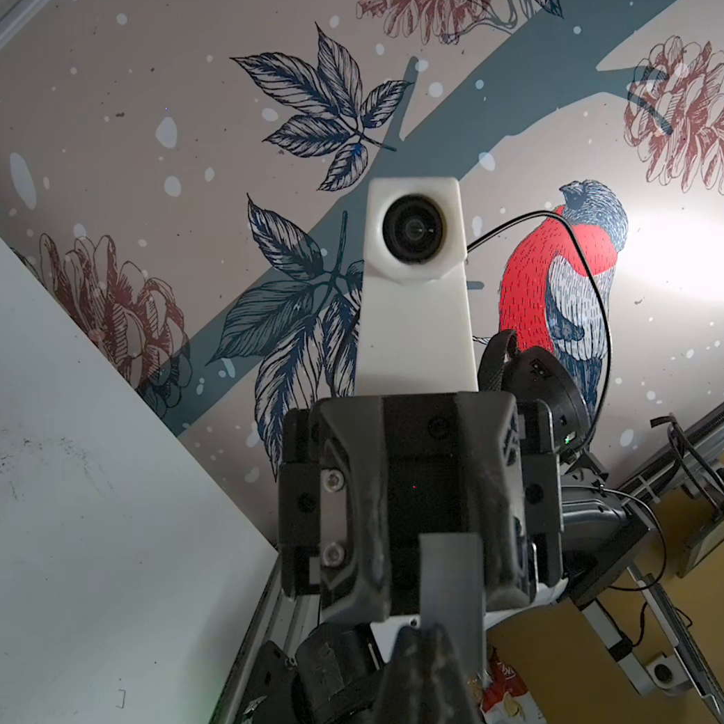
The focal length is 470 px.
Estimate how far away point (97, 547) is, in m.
0.428
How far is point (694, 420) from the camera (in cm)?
73.8
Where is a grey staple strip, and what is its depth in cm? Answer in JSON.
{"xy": [450, 576], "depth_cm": 9.4}
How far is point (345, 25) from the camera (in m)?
0.582
